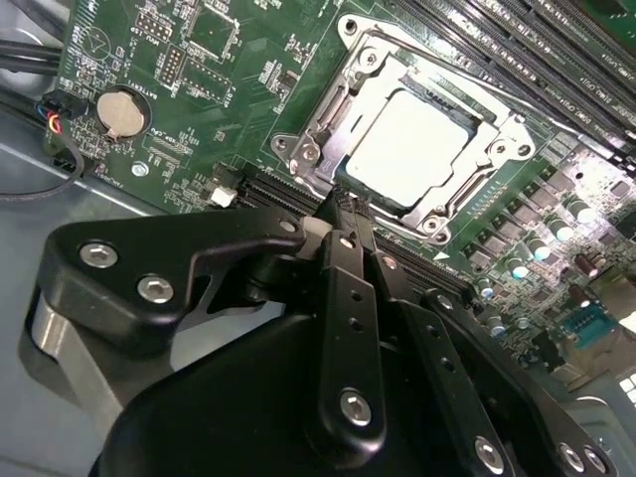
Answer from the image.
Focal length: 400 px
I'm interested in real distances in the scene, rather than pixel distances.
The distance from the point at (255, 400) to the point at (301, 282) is 5 centimetres.
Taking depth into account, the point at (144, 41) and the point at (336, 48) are 8 centimetres apart.
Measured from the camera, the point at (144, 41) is 16 centimetres away.
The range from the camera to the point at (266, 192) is 19 centimetres.
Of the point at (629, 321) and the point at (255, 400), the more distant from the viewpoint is the point at (629, 321).
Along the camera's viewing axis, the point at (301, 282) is 11 centimetres out.
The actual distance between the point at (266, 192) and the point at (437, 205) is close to 8 centimetres.
